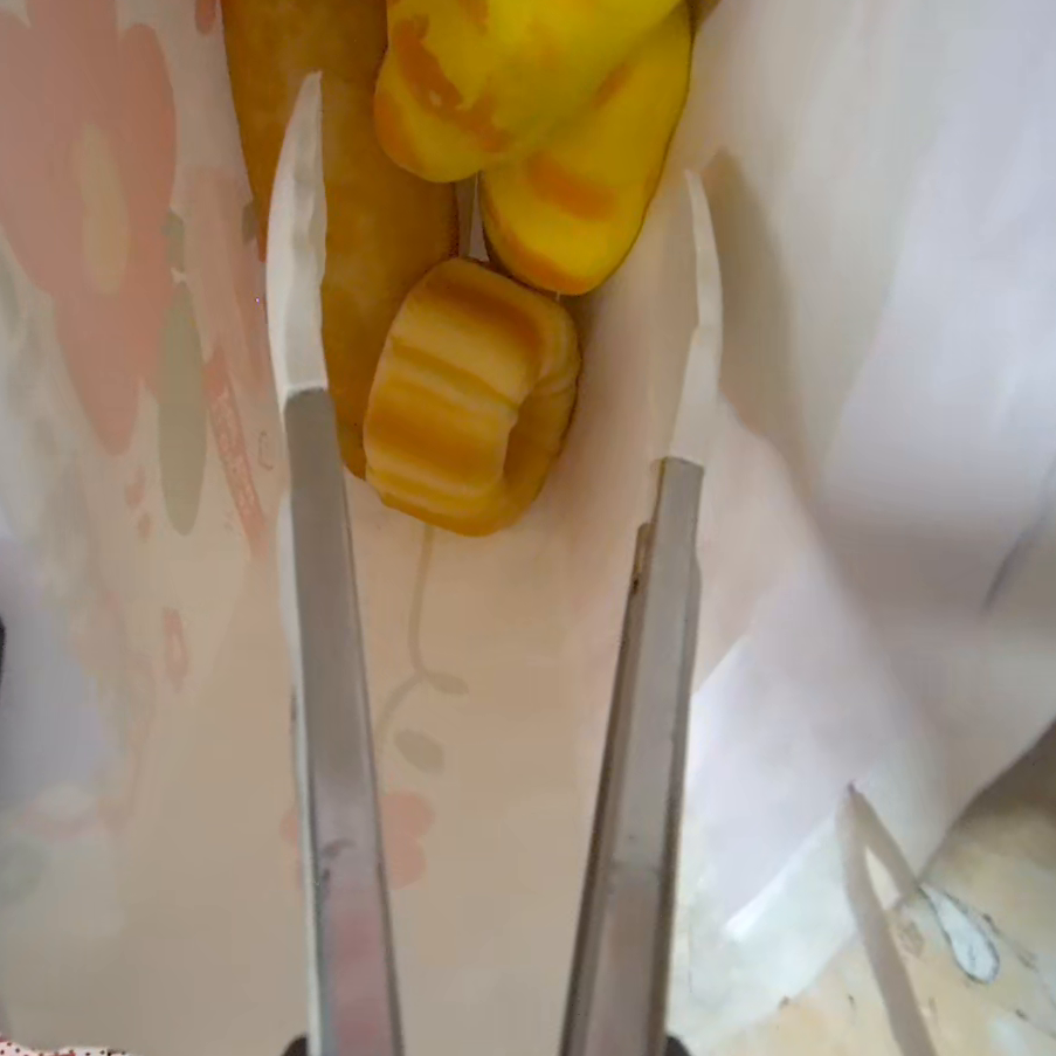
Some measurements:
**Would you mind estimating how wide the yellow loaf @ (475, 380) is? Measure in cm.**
Approximately 5.6 centimeters.

